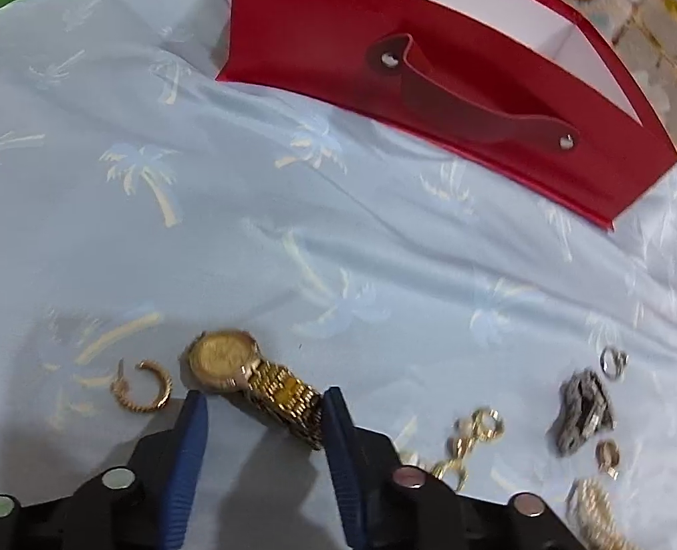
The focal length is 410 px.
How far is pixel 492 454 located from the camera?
0.146m

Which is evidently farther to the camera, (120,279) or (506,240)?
(506,240)

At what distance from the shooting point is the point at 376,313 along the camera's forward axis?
0.541 feet

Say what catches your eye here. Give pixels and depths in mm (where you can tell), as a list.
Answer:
- red gift bag [308, 15]: 195 mm
- gold watch [224, 361]: 125 mm
- gold hoop earring [144, 385]

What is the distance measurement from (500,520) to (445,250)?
0.472 feet

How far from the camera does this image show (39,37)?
8.34 inches

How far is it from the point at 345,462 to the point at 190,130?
175 mm

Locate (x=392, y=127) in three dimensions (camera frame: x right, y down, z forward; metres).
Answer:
(0.035, -0.089, 0.241)

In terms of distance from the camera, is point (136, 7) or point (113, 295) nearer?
point (113, 295)

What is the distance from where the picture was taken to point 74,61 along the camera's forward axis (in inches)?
8.05

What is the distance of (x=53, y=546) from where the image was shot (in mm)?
51

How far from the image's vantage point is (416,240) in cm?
19.7

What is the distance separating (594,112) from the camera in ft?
0.691

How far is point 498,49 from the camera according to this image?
0.639 feet

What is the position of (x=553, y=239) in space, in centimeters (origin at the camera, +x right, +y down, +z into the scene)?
(14.3, -2.4, 24.5)

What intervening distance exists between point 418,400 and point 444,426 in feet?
0.048

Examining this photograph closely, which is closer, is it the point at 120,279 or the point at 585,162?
the point at 120,279

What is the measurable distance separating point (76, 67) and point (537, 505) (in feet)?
1.002
